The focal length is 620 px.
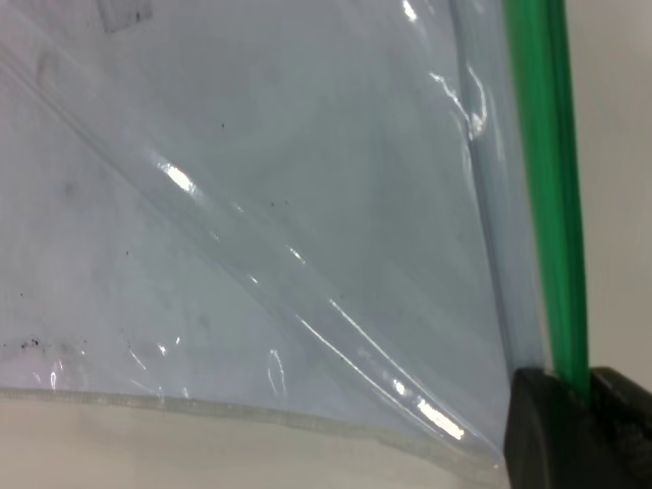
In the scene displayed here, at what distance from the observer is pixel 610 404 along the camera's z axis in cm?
11.7

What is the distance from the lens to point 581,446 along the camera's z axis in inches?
3.78

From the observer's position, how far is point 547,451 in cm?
9.6

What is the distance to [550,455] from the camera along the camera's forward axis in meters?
0.095

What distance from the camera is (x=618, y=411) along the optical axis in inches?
4.46

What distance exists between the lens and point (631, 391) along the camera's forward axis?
116mm

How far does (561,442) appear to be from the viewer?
97 millimetres

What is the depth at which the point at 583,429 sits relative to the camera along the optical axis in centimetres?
10.1
